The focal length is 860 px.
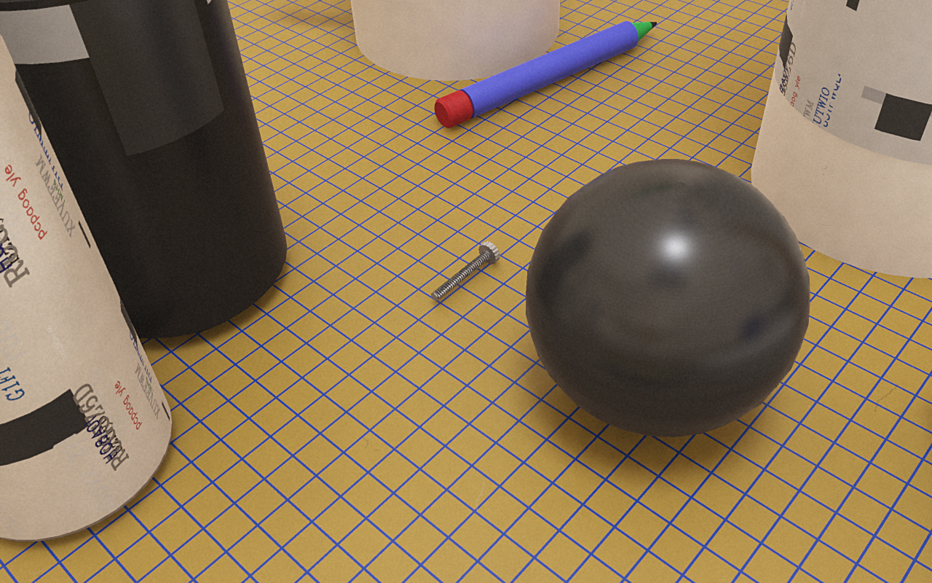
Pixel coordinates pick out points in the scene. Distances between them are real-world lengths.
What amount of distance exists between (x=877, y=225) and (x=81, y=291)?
21.2 centimetres

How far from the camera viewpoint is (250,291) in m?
0.25

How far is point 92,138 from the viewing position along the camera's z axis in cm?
19.8

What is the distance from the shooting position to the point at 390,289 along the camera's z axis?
0.26 m

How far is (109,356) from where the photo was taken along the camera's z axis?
0.19 m

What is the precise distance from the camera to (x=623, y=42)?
13.86 inches

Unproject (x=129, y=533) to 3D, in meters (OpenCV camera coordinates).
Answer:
(-0.081, 0.058, 0.206)

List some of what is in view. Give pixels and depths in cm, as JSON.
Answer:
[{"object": "bolt", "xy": [485, 255], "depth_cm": 26.6}, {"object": "ball", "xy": [668, 297], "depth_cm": 17.6}]

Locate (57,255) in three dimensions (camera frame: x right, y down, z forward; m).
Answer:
(-0.079, -0.007, 0.167)

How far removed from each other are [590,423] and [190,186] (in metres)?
0.12

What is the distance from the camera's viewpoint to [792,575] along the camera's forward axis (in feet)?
0.63

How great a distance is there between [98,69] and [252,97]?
0.16 m

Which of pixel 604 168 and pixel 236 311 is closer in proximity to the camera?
pixel 236 311

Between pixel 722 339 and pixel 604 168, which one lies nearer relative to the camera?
pixel 722 339

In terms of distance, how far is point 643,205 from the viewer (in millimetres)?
183

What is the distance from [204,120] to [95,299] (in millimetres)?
55

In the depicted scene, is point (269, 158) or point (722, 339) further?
point (269, 158)

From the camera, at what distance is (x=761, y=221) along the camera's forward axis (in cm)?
18.4
